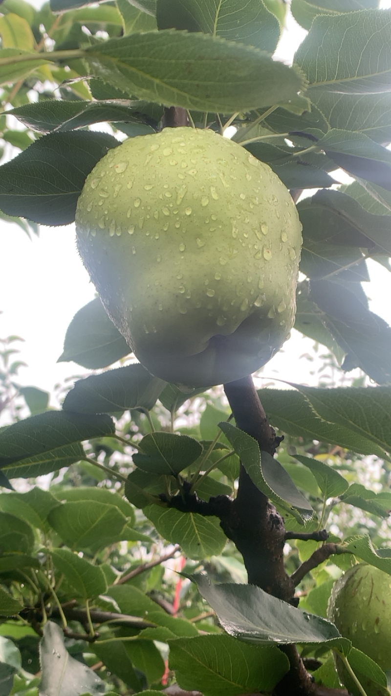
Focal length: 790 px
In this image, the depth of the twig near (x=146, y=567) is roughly 61.8 cm.
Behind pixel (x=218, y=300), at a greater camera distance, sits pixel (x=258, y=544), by 7.7 cm.
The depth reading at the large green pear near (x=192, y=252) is 31.0 cm.
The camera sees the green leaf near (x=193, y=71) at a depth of 29.6 cm.
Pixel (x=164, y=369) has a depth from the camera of 32.9 cm.
